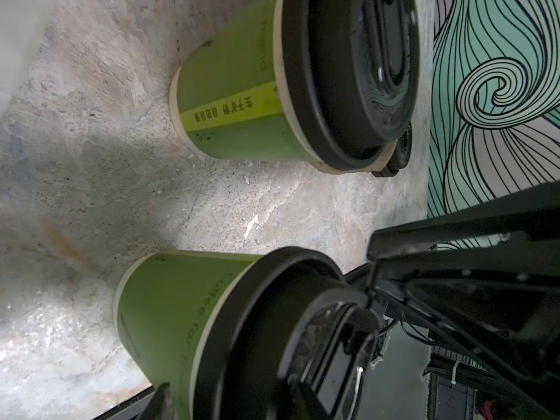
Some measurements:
1. Along the viewing direction, how far away is the surface at 131,162?
0.165 meters.
2. I'd like the distance from the camera to the surface at 191,237.
0.202 meters.
3. Please tell me the depth of the surface at 137,40 as seen from the camera.
0.167 meters.
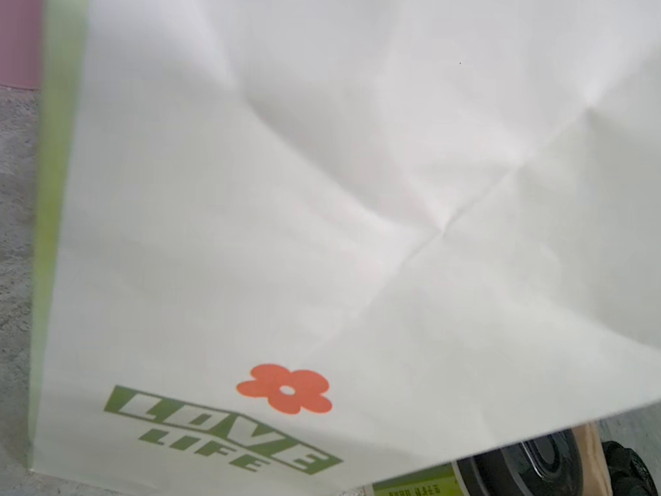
4. Along the viewing direction, how far away is the surface at 518,413?
0.096 meters.
5. I'd like the distance from the camera to the surface at 345,343.
0.092 meters.
6. Please tell me the depth of the surface at 178,343 as seen from the camera.
0.097 meters.
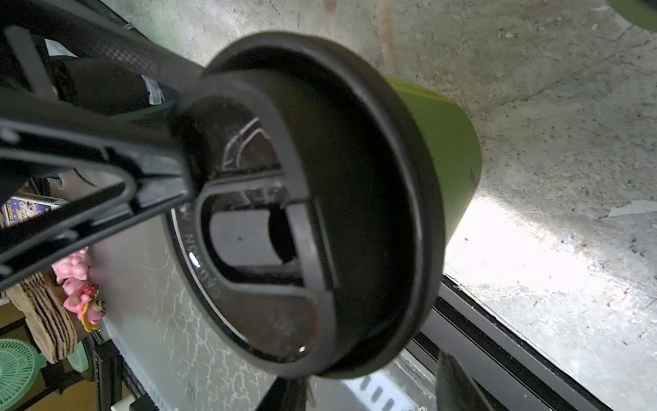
7. Along the viewing direction, how far away is the surface at 237,259?
0.083 meters.
8. I'd like the distance from the camera to the surface at 188,370.
0.443 meters.
9. Please tell me the depth of the surface at 408,173 as seen from the camera.
0.063 meters.
